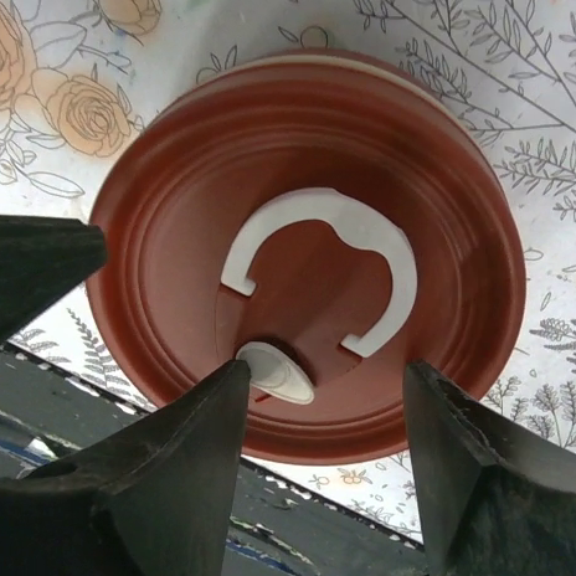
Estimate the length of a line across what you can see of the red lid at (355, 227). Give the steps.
Real span ≈ 11.2 cm
Edges: (134, 381), (475, 145)
Apparent span = sqrt((475 - 134)^2 + (381 - 145)^2) = 415 px
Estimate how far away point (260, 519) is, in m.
0.29
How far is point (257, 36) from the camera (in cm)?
16.7
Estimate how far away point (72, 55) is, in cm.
17.3
